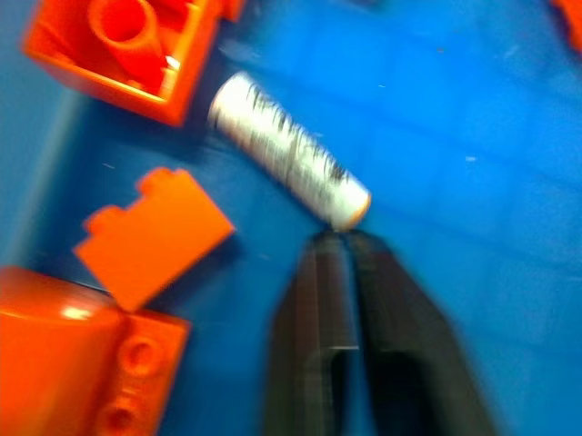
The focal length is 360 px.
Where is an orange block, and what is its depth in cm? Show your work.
Pixel: (138, 247)
Endpoints: (96, 276), (203, 192)
Size in pixels = sqrt((203 - 96)^2 + (276 - 192)^2) = 136 px
True size ≈ 3.1 cm
Distance = focal length * true size / size in pixels = 360 * 3.1 / 136 = 8.2 cm
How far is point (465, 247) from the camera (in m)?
0.11
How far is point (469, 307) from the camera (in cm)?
11.0
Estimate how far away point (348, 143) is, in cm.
10.7
